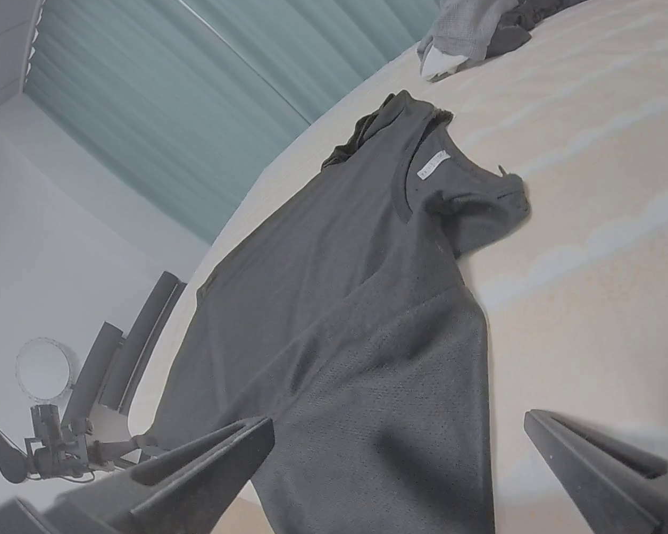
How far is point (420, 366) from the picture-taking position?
4.46 inches

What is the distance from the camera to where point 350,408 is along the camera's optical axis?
126mm

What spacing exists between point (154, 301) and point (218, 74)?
5.730ft

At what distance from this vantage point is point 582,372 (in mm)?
65

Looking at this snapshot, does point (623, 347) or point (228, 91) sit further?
point (228, 91)

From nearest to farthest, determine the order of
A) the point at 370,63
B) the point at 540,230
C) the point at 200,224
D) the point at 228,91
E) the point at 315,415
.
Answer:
the point at 540,230 < the point at 315,415 < the point at 370,63 < the point at 228,91 < the point at 200,224

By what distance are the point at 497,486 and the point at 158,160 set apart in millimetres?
2719

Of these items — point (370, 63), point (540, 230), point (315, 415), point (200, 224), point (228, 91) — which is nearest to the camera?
point (540, 230)

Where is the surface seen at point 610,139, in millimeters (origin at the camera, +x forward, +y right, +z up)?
(99, 150, 77)

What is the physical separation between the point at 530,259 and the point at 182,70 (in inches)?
88.59

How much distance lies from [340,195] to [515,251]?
0.243 meters

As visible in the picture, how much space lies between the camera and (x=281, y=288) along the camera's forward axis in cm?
30.0

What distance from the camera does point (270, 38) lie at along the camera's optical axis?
4.463 feet

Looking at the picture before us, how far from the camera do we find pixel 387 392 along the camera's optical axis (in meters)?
0.117

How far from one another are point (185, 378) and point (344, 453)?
0.384 metres

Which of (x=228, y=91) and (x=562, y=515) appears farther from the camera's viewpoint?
(x=228, y=91)

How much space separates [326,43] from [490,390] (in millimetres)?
1811

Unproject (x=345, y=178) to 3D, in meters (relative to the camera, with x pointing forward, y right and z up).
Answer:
(0.350, 0.013, 0.113)

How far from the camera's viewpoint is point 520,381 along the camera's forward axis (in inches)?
3.18

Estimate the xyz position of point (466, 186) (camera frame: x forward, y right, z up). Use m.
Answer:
(0.167, 0.087, 0.055)

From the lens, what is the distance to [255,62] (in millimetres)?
1484

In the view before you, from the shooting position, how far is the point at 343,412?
0.127 meters

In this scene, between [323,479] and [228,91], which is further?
[228,91]
